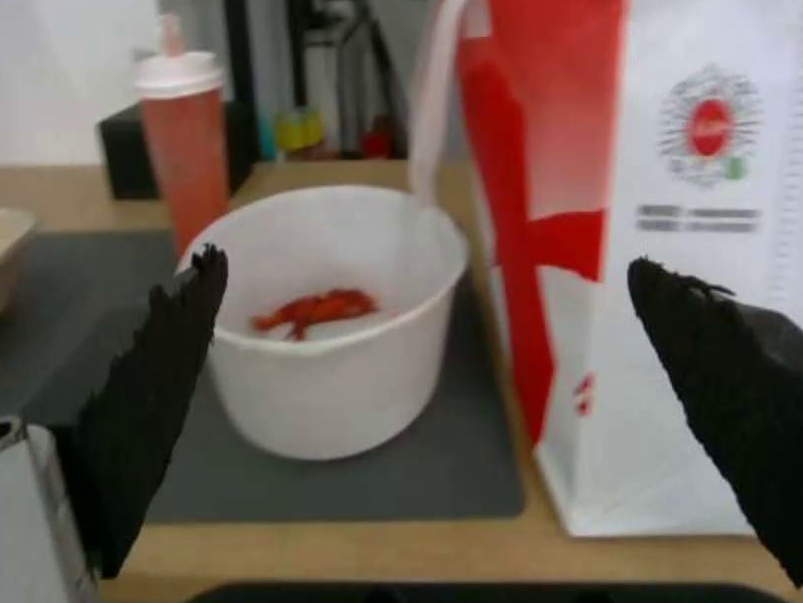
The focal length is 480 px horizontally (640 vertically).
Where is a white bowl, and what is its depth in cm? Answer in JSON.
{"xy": [332, 394], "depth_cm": 32.3}
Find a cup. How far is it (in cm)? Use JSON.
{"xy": [179, 81], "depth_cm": 44.7}
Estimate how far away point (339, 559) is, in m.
0.31
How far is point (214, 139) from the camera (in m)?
0.49
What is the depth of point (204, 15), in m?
0.99
